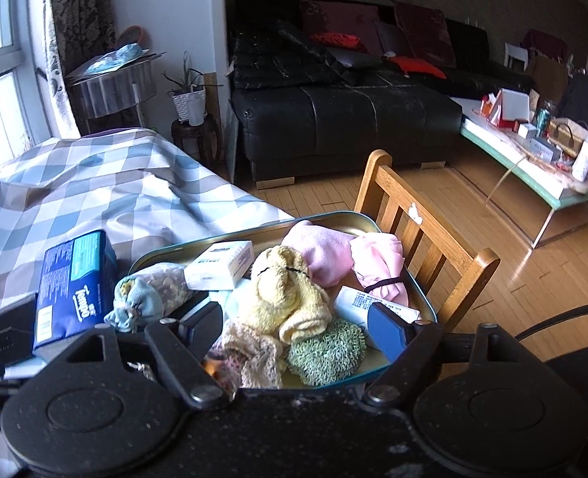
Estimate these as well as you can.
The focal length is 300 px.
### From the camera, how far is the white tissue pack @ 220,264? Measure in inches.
11.3in

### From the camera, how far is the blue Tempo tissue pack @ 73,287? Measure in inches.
9.9in

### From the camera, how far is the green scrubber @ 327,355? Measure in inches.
8.8in

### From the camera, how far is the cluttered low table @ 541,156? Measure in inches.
33.0in

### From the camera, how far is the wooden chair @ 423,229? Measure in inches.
12.9in

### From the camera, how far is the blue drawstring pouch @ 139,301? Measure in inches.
9.6in

